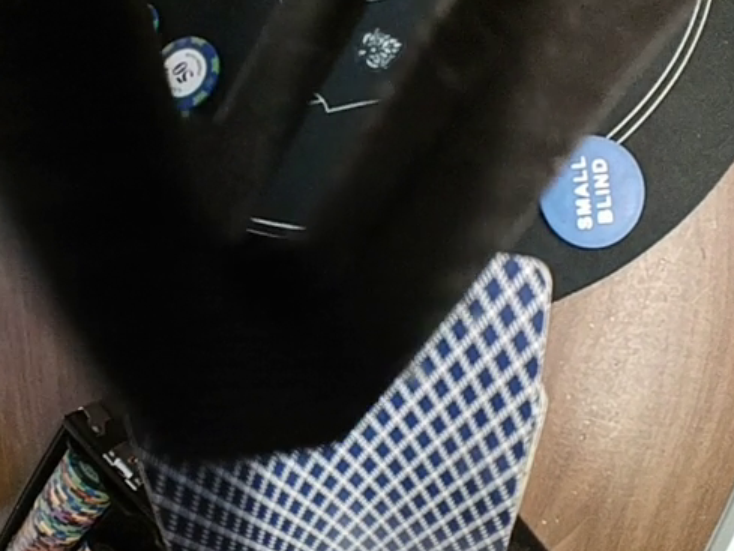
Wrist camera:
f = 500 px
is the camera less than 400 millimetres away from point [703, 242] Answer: Yes
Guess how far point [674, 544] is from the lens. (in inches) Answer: 8.6 inches
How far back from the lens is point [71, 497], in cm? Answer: 23.7 centimetres
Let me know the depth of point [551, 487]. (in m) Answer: 0.229 metres
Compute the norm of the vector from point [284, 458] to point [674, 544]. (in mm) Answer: 276 millimetres
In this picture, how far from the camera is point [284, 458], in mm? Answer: 58 millimetres
